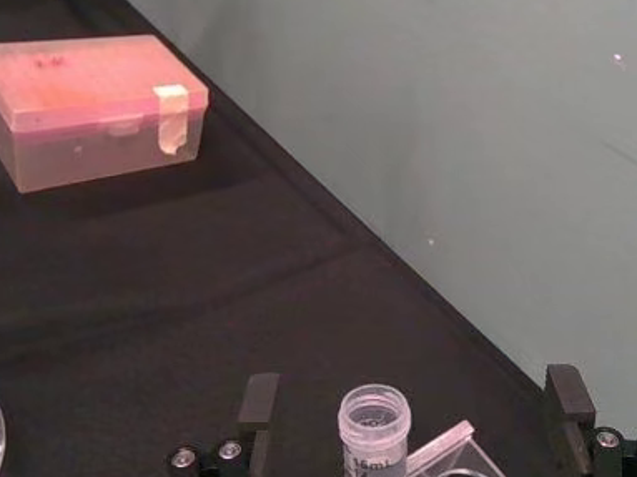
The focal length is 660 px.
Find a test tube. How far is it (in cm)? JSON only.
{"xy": [375, 411], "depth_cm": 17.4}
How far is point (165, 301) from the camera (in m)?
0.342
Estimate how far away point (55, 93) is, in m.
0.371
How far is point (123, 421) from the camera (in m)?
0.282
